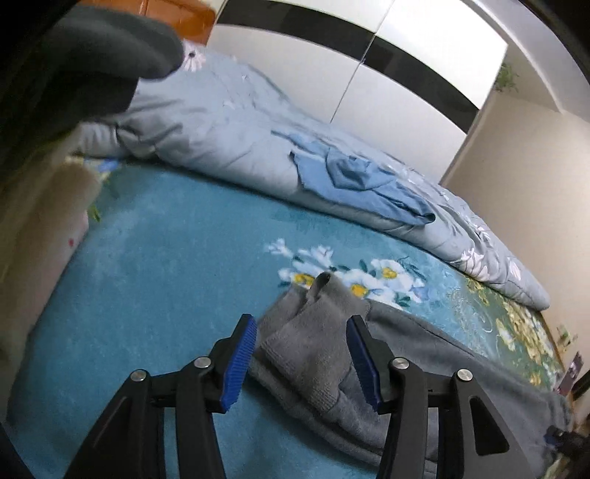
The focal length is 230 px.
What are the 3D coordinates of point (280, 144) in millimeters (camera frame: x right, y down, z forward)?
(-31, -204, 366)

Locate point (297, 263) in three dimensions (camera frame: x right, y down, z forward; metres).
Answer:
(-0.001, 0.005, 0.247)

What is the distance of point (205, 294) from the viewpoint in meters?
0.173

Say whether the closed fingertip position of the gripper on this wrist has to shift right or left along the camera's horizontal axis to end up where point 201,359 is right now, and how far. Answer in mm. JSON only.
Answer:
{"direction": "left", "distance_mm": 37}

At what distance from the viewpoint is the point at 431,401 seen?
0.198 feet

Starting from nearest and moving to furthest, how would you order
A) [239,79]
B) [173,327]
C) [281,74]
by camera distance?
[173,327] < [239,79] < [281,74]

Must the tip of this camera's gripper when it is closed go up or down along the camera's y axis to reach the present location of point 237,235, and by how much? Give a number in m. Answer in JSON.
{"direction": "up", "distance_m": 0.061}

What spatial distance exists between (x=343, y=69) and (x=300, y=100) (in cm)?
37.9

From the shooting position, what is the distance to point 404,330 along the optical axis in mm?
186

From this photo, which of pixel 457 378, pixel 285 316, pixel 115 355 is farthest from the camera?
pixel 285 316

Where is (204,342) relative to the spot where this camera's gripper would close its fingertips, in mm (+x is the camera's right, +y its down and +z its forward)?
(-67, 25, 14)

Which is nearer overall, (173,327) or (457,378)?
(457,378)

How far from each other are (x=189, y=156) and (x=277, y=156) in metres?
0.134

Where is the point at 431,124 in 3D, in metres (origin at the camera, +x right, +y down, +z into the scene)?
(1.002, -1.013, 1.267)

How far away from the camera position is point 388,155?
1.046 meters

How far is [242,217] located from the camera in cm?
26.7

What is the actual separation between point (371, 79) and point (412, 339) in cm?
163.8

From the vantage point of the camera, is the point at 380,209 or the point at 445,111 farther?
the point at 445,111

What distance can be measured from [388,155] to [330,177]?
3.001 ft

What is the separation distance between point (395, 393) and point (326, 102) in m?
1.634

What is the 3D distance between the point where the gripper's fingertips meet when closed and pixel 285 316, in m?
0.046

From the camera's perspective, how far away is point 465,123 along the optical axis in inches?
46.89

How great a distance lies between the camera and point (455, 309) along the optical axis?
0.968ft

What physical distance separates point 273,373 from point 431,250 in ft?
1.289

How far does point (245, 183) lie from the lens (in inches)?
11.97

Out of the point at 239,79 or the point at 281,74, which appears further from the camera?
the point at 281,74

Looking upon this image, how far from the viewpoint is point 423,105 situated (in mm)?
1179
